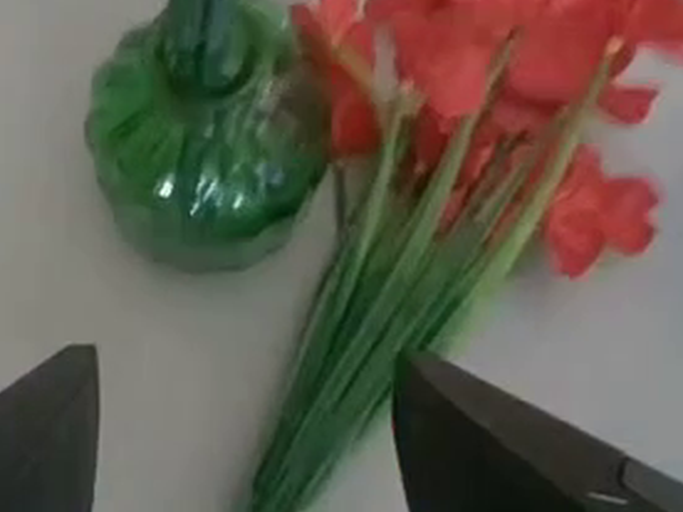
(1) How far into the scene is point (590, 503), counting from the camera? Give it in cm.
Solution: 7.0cm
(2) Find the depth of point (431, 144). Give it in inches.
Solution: 8.7in
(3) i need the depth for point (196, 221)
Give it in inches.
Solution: 7.5in
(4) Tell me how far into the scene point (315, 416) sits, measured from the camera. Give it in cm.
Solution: 22.0cm
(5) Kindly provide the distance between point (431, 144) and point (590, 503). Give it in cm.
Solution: 16.0cm
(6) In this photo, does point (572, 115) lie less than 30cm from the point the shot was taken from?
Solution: Yes
